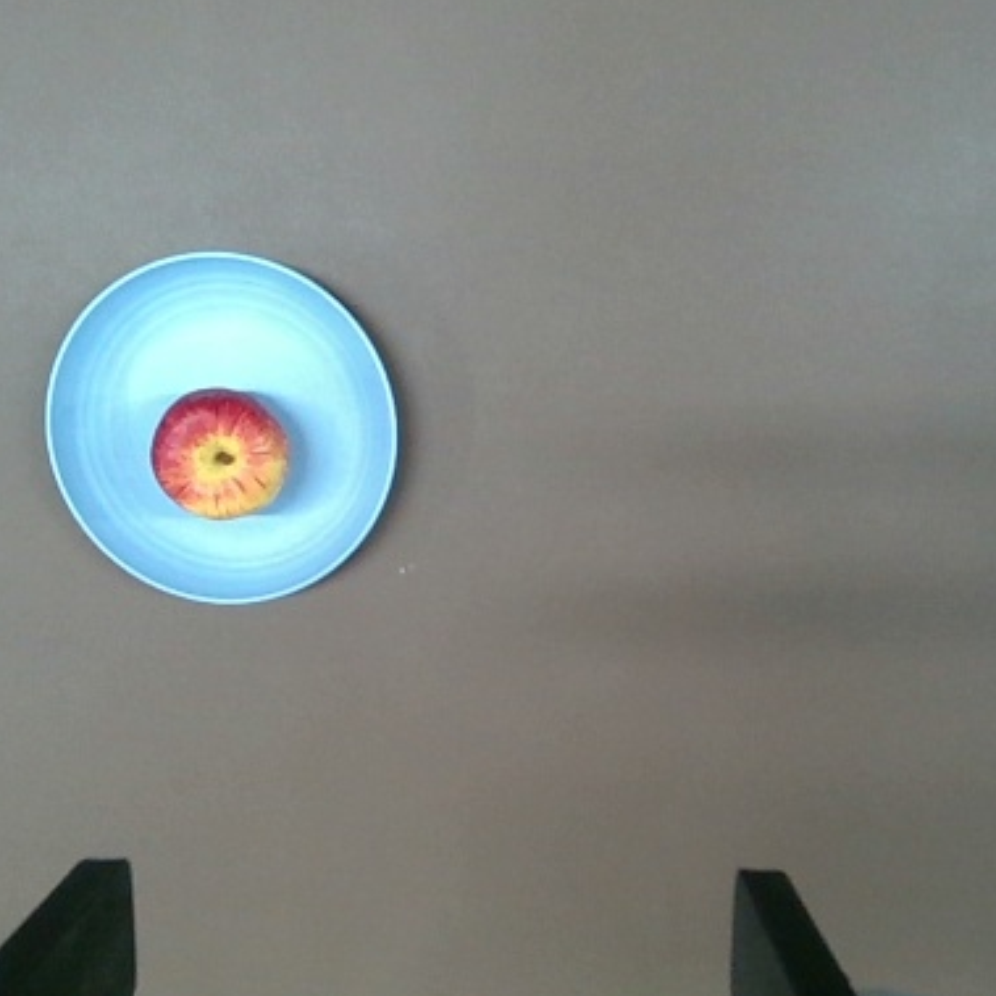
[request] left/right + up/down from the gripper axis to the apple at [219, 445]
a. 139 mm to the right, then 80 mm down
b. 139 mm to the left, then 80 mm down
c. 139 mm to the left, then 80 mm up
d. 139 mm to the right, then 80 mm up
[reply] c.
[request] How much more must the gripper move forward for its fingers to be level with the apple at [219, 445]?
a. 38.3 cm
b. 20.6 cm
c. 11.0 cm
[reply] a.
